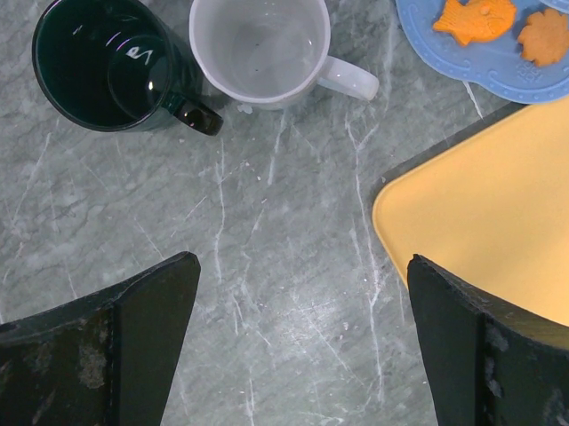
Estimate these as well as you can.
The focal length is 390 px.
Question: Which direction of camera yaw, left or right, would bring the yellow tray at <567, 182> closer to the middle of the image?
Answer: right

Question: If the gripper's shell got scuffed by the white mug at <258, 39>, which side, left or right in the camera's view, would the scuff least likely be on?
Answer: right

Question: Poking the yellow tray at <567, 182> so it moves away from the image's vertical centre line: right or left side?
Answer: left

